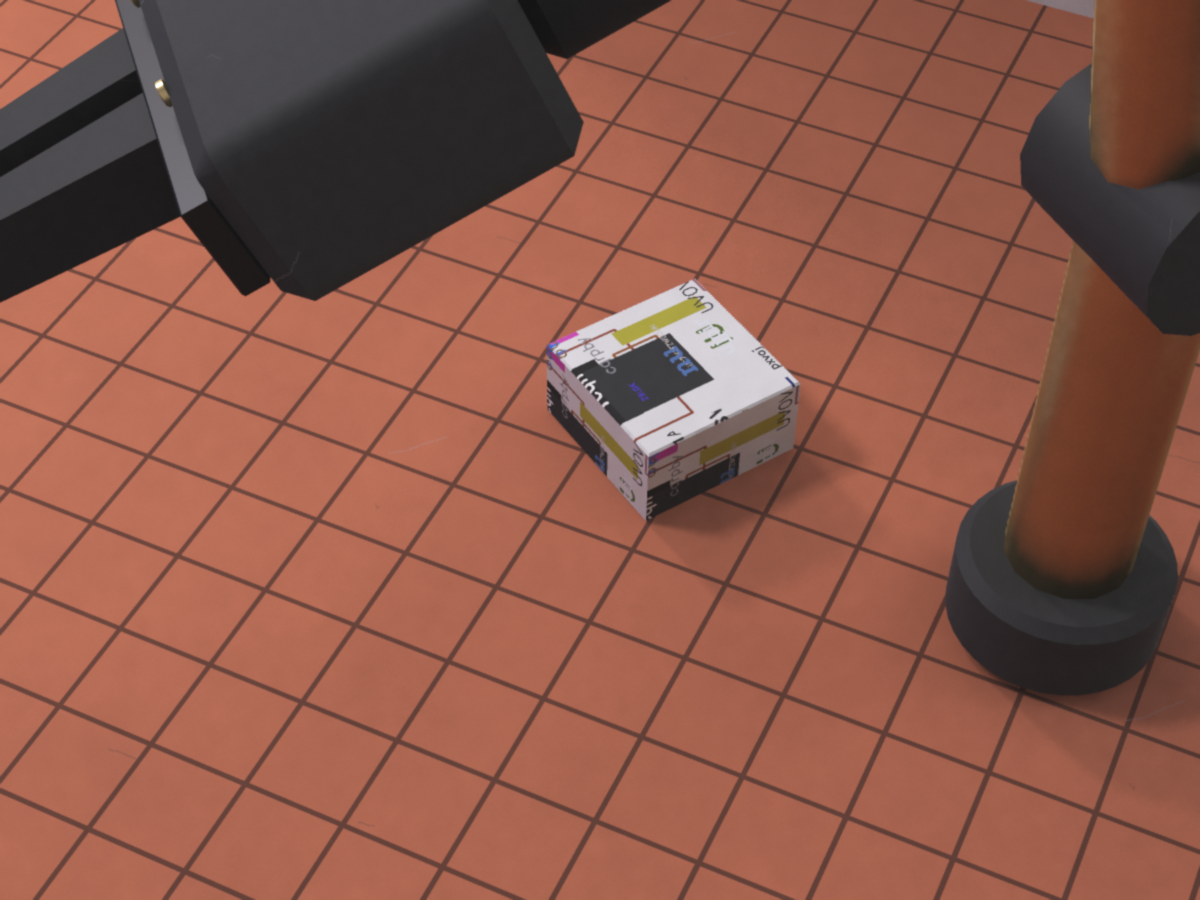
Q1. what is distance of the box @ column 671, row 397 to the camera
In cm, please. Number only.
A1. 74.0

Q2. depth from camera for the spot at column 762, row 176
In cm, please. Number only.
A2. 87.5

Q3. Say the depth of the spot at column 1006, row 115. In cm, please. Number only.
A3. 90.4

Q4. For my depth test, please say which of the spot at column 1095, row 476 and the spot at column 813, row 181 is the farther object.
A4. spot at column 813, row 181

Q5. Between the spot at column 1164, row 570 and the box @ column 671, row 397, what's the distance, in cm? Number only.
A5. 17.6

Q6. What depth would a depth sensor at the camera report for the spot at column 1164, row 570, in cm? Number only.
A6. 68.9

